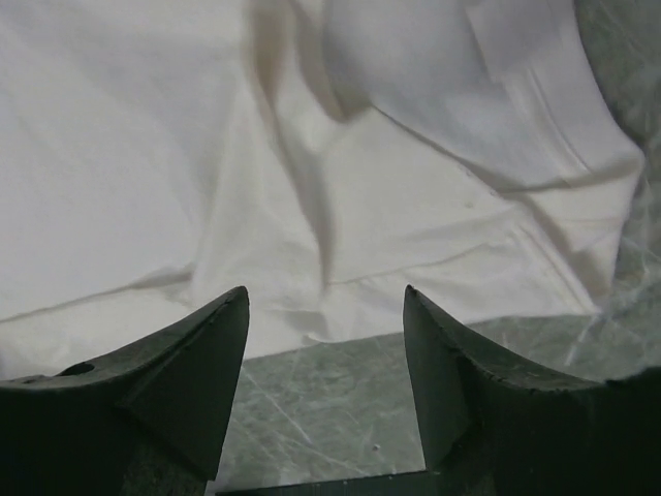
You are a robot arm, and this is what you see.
<question>Can you tell how much farther the camera is from the spot at (358, 59) than from the spot at (560, 426)? In metres, please. Round it.</question>
<answer>0.13 m</answer>
<question>If you measured from the camera, would the spot at (440, 399) or the spot at (241, 72) be closer?</question>
<answer>The spot at (440, 399)</answer>
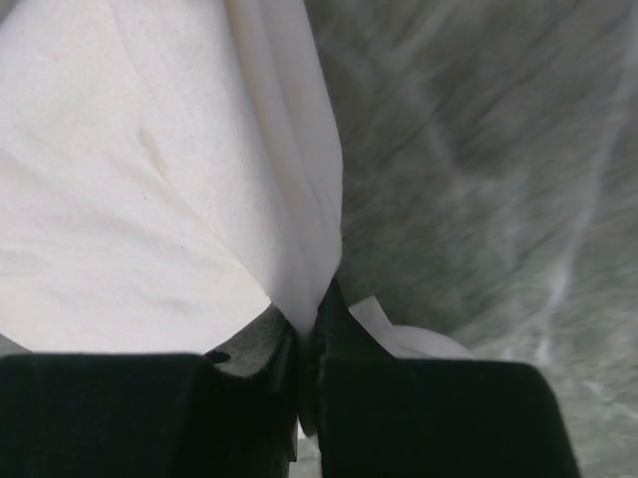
<question>If you measured from the camera, would the spot at (574, 119) or the spot at (45, 143) be closer?</question>
<answer>The spot at (574, 119)</answer>
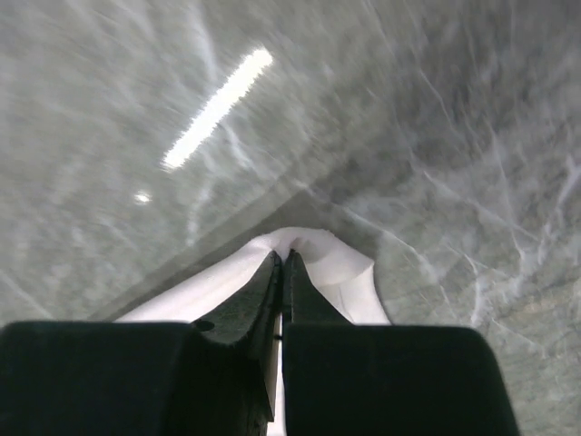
<question>If you measured from the camera, would the spot at (129, 226) or the spot at (330, 203) be closer?</question>
<answer>The spot at (330, 203)</answer>
